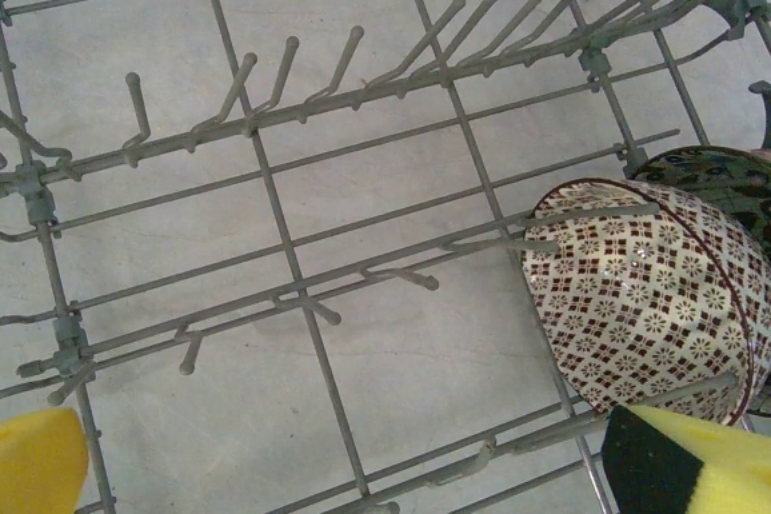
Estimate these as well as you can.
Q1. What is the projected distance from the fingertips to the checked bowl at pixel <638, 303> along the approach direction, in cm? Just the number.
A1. 16.1

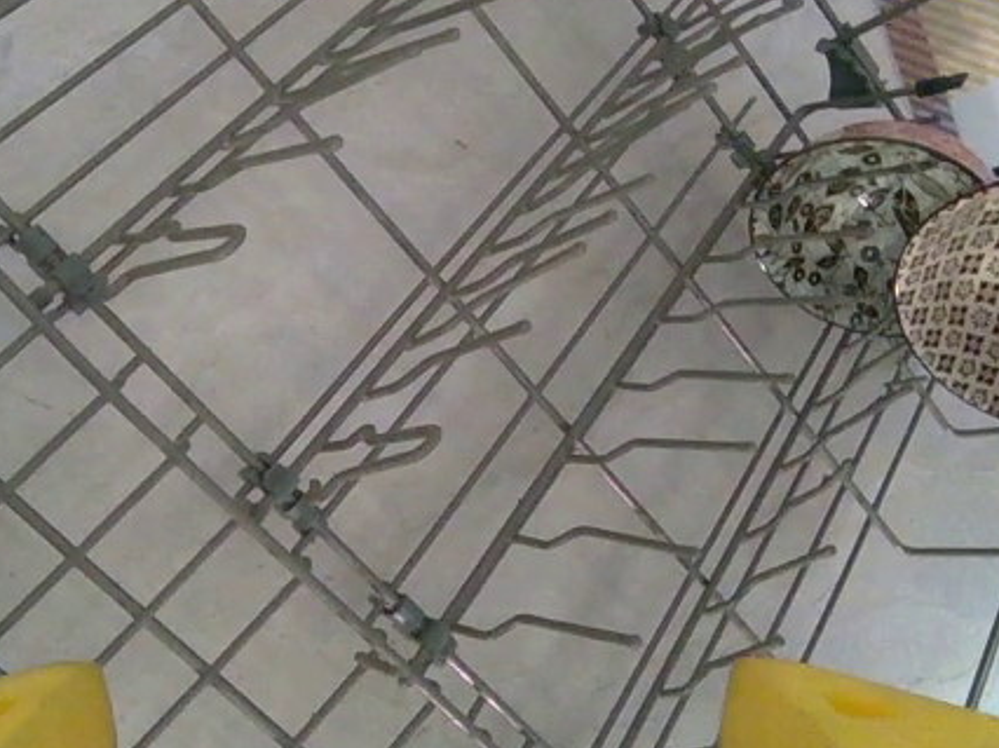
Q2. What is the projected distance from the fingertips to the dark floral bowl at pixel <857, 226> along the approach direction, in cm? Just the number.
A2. 35.1

